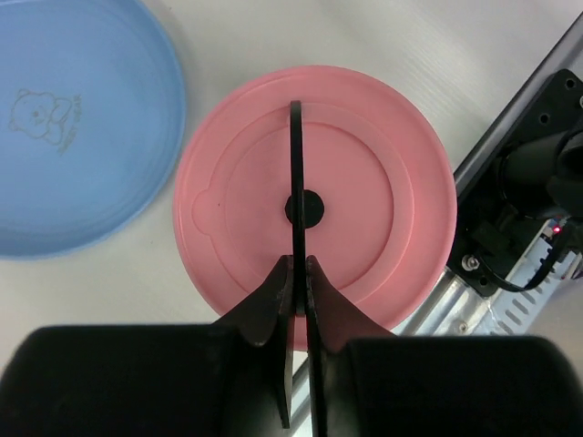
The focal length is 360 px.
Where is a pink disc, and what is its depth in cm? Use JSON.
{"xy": [377, 170], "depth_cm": 15.9}
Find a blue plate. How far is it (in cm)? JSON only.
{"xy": [94, 95], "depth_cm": 25.0}
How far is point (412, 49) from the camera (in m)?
0.289
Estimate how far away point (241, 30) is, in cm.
26.9
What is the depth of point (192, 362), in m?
0.032
